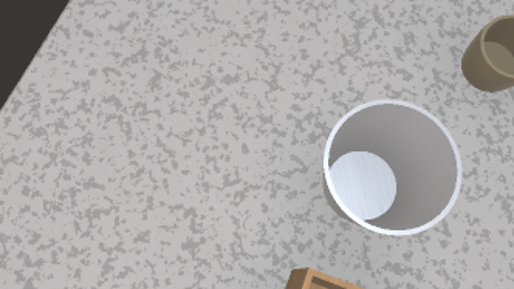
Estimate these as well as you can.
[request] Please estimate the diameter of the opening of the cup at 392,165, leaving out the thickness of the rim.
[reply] 60 millimetres
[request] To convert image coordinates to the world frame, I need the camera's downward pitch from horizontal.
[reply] 76°
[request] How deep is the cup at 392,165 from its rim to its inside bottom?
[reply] 57 millimetres
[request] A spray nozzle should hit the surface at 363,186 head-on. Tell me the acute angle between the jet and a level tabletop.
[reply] 90°
